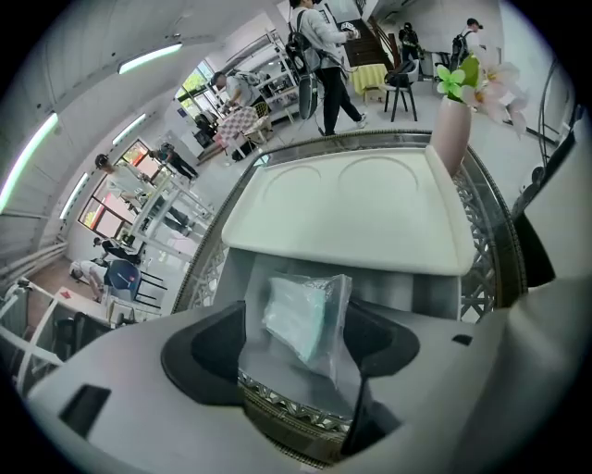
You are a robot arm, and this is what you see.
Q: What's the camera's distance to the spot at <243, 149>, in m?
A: 2.382 m
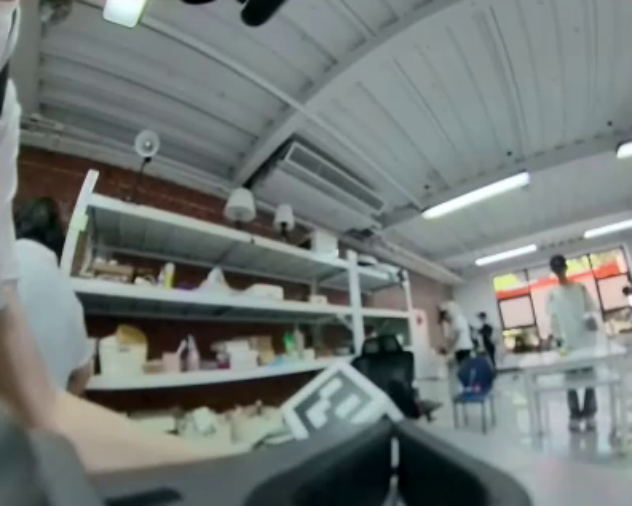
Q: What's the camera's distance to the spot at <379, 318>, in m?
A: 2.907 m
